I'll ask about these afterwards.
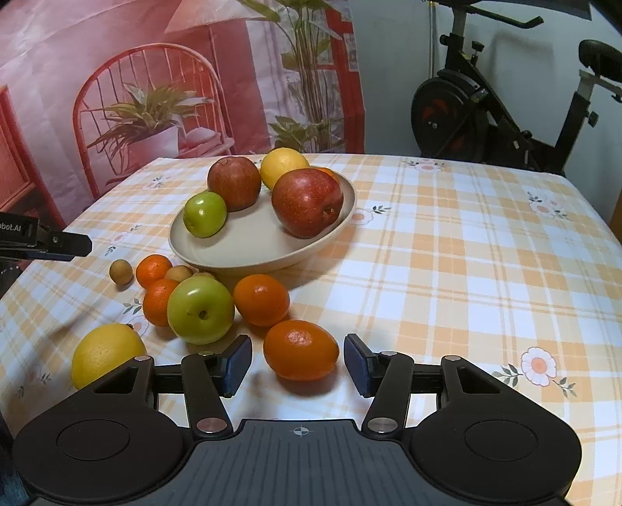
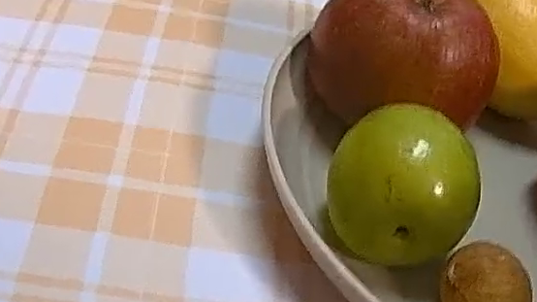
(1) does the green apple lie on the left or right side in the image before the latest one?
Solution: left
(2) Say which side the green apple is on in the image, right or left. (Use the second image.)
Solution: right
